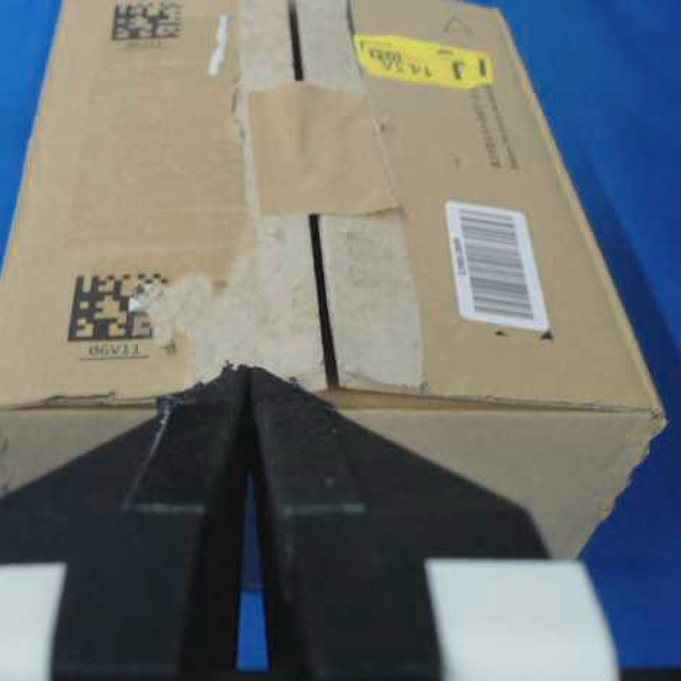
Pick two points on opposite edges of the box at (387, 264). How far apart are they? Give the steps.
Actual size ≈ 20.4 cm
Endpoints: (14, 225), (613, 289)
Apparent size = sqrt((613 - 14)^2 + (289 - 225)^2) = 602 px
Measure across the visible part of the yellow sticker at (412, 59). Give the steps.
Actual size ≈ 5.9 cm
Endpoints: (358, 51), (493, 73)
Apparent size = sqrt((493 - 358)^2 + (73 - 51)^2) = 137 px
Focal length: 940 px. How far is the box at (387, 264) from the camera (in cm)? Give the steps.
Distance = focal length * actual size / apparent size = 940 * 20.4 / 602 = 31.9 cm
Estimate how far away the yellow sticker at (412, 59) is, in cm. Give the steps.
Distance = focal length * actual size / apparent size = 940 * 5.9 / 137 = 40.5 cm
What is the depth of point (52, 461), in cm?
28.6
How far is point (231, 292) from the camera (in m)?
0.30
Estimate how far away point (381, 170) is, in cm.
34.5
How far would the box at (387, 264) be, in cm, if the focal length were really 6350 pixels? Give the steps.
Distance = focal length * actual size / apparent size = 6350 * 20.4 / 602 = 215.2 cm
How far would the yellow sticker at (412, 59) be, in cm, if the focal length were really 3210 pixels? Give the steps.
Distance = focal length * actual size / apparent size = 3210 * 5.9 / 137 = 138.2 cm
